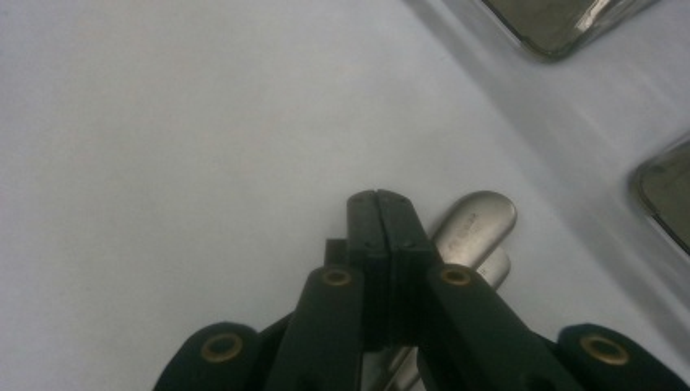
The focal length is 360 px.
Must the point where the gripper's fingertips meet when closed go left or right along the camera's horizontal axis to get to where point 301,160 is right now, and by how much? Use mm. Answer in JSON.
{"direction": "left", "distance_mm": 23}

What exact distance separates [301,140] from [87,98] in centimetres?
8.2

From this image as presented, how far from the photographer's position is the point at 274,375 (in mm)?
48

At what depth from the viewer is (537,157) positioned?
12.0 cm

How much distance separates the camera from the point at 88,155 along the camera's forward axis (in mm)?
123

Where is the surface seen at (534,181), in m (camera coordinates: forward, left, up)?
(0.117, -0.063, 0.005)

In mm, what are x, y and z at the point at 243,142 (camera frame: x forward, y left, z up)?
(123, 35, 18)

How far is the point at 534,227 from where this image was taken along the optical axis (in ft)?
0.369

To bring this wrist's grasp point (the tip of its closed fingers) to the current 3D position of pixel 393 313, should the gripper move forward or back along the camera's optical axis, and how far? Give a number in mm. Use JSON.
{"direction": "back", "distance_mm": 36}

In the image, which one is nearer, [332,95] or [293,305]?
[293,305]

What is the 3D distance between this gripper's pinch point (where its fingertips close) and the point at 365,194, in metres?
0.008

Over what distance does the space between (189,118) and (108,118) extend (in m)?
0.030

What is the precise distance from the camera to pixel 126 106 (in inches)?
5.05

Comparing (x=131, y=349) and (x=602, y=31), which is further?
(x=602, y=31)

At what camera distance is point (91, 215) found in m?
0.116

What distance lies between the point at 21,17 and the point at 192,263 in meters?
0.127

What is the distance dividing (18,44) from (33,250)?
0.277ft

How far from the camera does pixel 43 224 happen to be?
0.380 ft

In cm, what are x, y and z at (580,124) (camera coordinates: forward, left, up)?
(12.3, -8.3, 2.5)

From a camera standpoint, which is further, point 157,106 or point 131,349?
point 157,106

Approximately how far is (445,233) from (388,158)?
0.126 feet

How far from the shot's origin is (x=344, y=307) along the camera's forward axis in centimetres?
6.1

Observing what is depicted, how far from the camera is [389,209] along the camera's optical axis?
0.288 feet

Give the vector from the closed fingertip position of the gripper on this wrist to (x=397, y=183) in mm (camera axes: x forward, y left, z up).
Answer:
(5, -9, 11)

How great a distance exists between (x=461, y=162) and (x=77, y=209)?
0.130 metres
